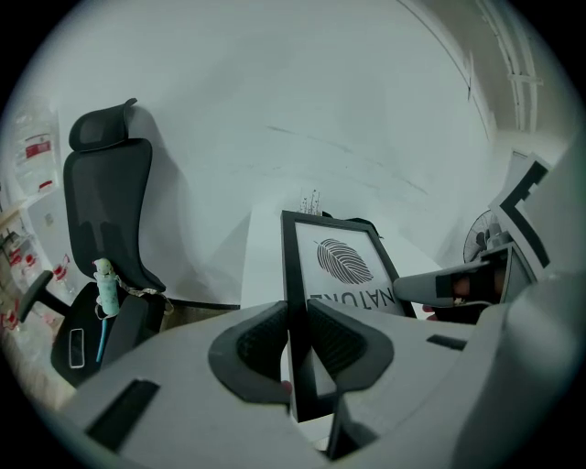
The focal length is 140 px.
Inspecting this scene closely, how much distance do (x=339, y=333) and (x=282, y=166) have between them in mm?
513

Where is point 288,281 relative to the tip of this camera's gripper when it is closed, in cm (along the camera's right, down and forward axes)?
(-1.2, -0.8, 1.3)

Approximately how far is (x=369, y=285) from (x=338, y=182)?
1.651ft

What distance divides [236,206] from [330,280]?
0.49 m

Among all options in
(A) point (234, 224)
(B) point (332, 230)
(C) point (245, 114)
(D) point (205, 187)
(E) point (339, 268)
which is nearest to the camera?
(E) point (339, 268)

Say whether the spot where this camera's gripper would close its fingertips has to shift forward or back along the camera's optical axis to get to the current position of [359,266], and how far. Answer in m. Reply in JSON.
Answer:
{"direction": "forward", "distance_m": 0.041}

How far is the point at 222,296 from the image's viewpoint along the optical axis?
2.569ft

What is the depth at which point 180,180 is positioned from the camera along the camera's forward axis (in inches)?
16.39

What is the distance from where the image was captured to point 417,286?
11.8 centimetres

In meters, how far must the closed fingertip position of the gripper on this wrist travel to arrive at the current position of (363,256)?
0.10

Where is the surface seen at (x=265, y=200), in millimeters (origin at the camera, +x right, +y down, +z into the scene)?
(-106, -127, 530)

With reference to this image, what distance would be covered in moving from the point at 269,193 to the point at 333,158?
287mm

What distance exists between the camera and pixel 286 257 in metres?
0.14

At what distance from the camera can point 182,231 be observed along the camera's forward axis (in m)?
0.52

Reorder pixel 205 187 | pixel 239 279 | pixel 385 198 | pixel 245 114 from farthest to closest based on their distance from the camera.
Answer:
pixel 239 279, pixel 385 198, pixel 205 187, pixel 245 114

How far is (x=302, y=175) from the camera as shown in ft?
1.67

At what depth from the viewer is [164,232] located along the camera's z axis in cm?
49.2

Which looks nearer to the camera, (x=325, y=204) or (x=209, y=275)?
(x=325, y=204)

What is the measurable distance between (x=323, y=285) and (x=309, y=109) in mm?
544

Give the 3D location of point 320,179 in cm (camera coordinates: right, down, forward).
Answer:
(11.2, -21.2, 53.2)

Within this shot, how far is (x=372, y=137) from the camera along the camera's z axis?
0.47 m

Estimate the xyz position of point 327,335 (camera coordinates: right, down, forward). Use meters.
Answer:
(0.022, 0.068, 0.077)

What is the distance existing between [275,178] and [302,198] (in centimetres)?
13.4

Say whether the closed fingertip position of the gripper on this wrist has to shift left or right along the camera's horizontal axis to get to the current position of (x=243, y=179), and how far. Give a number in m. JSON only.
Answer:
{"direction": "left", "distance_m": 0.190}

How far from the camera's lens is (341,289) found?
134 mm

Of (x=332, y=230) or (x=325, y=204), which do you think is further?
(x=325, y=204)

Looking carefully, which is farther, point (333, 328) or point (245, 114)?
point (245, 114)
